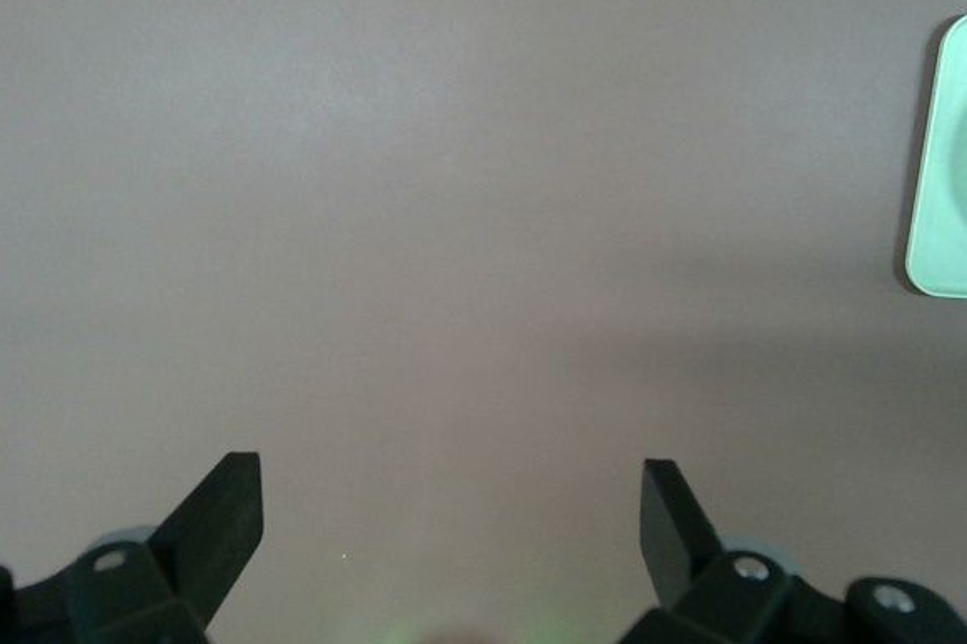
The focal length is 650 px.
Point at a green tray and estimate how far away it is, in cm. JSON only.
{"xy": [959, 257], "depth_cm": 61.5}
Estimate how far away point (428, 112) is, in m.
0.616
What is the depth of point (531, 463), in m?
0.655
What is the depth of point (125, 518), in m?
0.675
